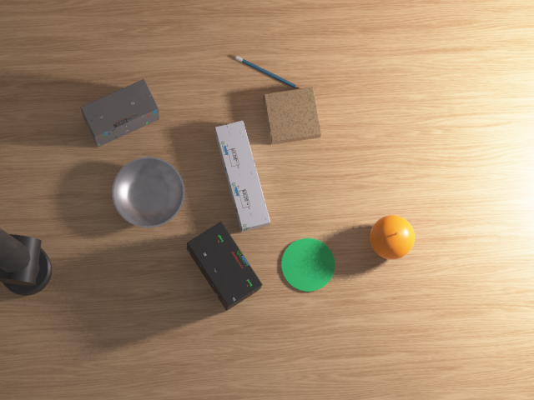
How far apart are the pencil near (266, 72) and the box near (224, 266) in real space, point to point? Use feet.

Approx. 1.2 ft

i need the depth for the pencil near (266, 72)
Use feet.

Approx. 8.0 ft

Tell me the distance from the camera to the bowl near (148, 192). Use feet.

Approx. 7.8 ft

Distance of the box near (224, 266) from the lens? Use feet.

Approx. 7.5 ft

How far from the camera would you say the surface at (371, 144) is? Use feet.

Approx. 7.9 ft

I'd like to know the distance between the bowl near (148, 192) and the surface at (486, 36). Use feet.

Approx. 2.2 ft

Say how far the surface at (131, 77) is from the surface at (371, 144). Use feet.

Approx. 1.5 ft

